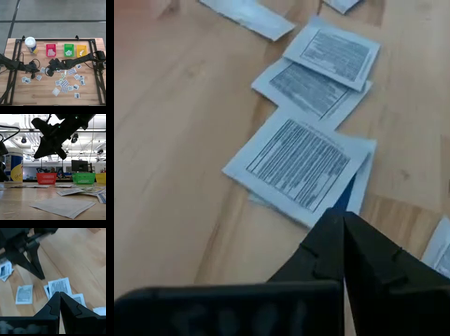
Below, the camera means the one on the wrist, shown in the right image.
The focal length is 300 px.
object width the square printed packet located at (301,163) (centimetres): 5.0
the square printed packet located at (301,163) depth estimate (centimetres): 14.3
